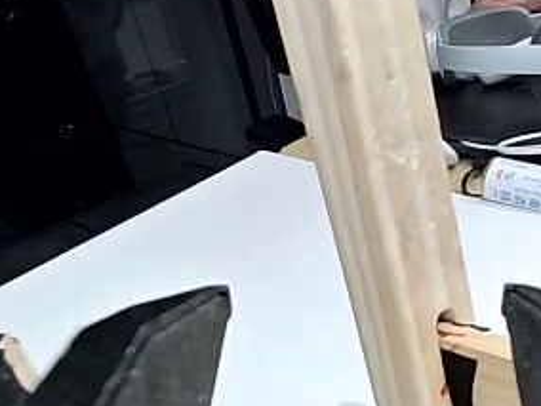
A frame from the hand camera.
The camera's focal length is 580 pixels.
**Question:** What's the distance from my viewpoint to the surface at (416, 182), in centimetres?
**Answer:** 14.6 centimetres

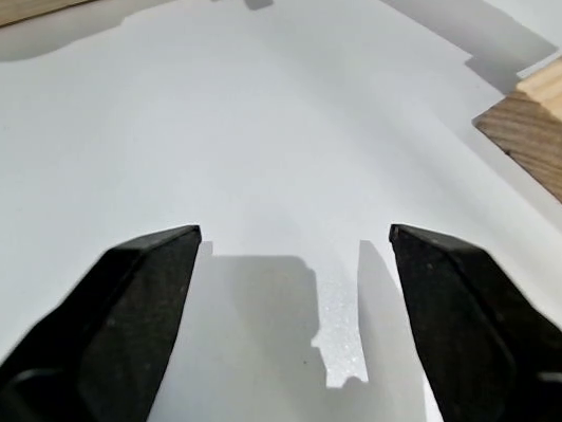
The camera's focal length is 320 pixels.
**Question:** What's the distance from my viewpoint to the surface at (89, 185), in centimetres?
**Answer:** 13.7 centimetres

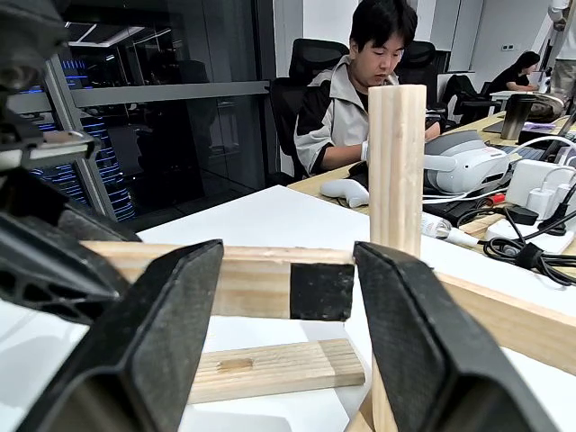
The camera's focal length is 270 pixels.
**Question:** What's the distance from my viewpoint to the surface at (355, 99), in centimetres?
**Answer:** 100.5 centimetres

